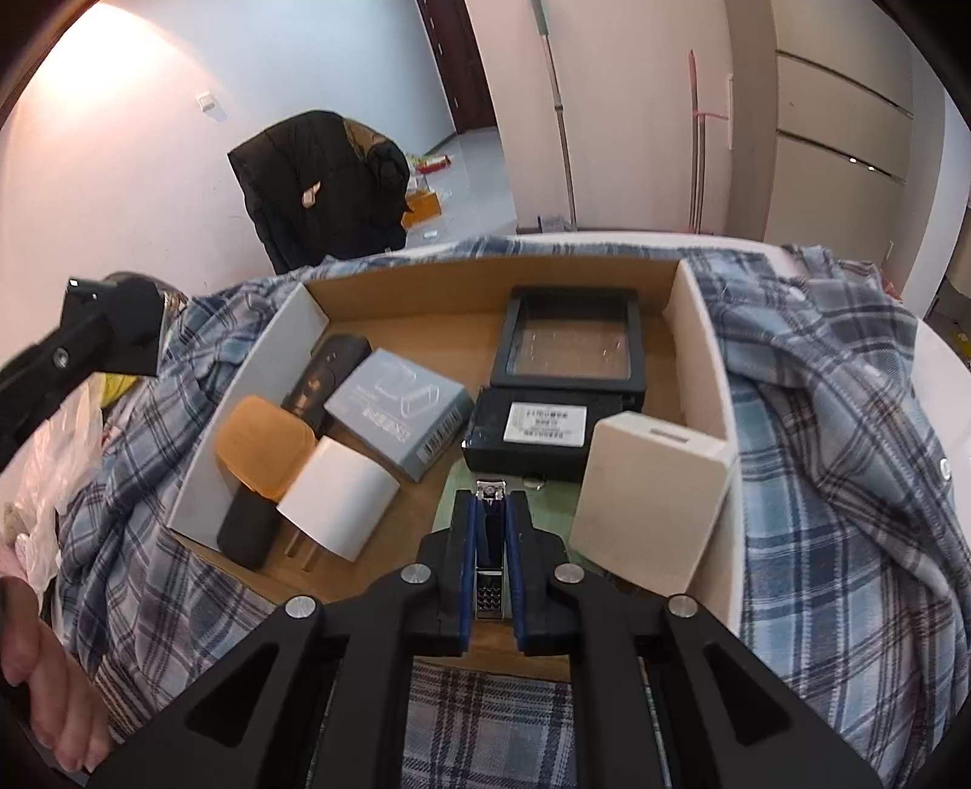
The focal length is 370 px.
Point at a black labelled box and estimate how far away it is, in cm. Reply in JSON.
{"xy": [533, 434], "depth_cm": 14.4}
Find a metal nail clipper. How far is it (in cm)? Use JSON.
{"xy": [490, 550], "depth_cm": 10.4}
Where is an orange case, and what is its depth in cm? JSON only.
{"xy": [261, 443], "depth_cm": 16.0}
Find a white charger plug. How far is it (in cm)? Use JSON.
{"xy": [337, 507], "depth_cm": 14.0}
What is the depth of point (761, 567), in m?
0.110
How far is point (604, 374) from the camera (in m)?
0.164
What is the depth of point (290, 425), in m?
0.164
